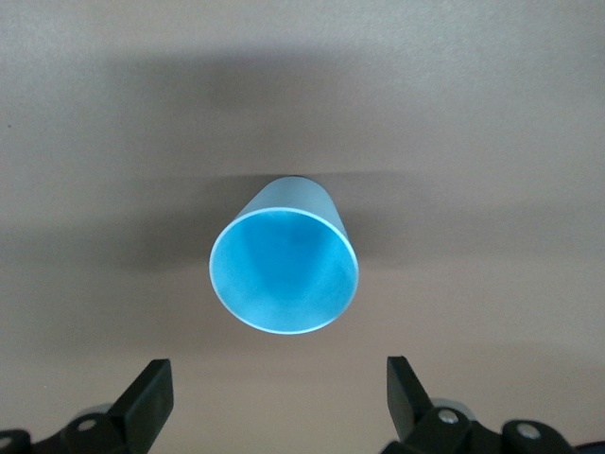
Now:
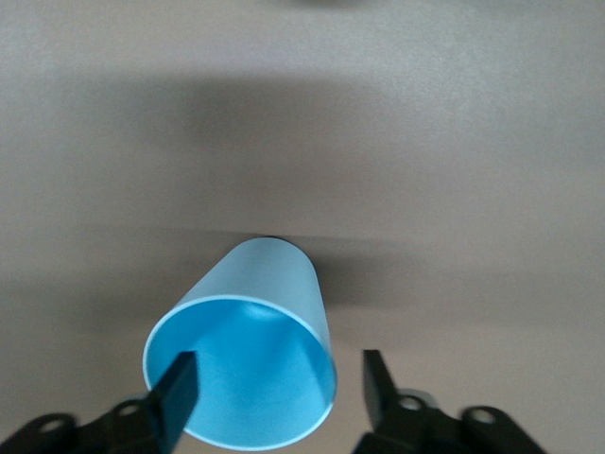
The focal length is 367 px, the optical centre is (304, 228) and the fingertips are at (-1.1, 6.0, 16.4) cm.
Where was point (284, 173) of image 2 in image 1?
[300, 122]
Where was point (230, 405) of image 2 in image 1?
[275, 303]
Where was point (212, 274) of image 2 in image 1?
[253, 202]
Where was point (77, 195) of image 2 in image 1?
[126, 154]
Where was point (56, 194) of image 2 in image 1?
[108, 155]
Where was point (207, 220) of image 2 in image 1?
[238, 167]
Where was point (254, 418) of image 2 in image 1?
[293, 311]
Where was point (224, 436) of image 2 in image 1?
[271, 325]
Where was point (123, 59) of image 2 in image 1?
[156, 38]
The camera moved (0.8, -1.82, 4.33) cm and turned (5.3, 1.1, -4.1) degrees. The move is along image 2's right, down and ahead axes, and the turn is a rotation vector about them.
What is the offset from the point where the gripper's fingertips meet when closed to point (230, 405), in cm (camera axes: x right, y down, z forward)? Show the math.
Same point in image 1: (275, 303)
Lens distortion: small
Corrected for the turn = (275, 303) rotated by (-5.3, -1.1, 4.1) degrees = (260, 337)
Parallax in y = 337 - 405 = -68 px
Pixels from centre = 337 - 228 = 109 px
Depth = (focal length * move down - pixels from centre * move ahead) / parallax = (367 * (-1.82) - 109 * 4.33) / (-68) = (-667.94 - 471.97) / (-68) = -1139.91 / (-68) = 16.8 cm
Right of the camera = (x - centre x) * depth / focal length = (230 - 304) * 16.8 / 367 = -3.4 cm
Down from the camera = (y - centre y) * depth / focal length = (405 - 228) * 16.8 / 367 = 8.1 cm
Offset = (right, down, depth) - fingertips = (-3.4, 8.1, 16.8) - (-1.1, 6.0, 16.4) = (-2.3, 2.1, 0.4) cm
Between the fingers? no
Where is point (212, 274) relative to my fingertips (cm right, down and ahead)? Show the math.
Same point in image 1: (253, 202)
Lens distortion: small
Corrected for the turn = (253, 202) rotated by (-5.3, -1.1, 4.1) degrees = (247, 232)
Parallax in y = 232 - 274 = -42 px
Pixels from centre = 232 - 228 = 4 px
Depth = (focal length * move down - pixels from centre * move ahead) / parallax = (367 * (-1.82) - 4 * 4.33) / (-42) = (-667.94 - 17.32) / (-42) = -685.26 / (-42) = 16.3 cm
Right of the camera = (x - centre x) * depth / focal length = (212 - 304) * 16.3 / 367 = -4.1 cm
Down from the camera = (y - centre y) * depth / focal length = (274 - 228) * 16.3 / 367 = 2.0 cm
Offset = (right, down, depth) - fingertips = (-4.1, 2.0, 16.3) - (-1.1, 6.0, 16.4) = (-3.0, -4.0, -0.1) cm
Between the fingers? no
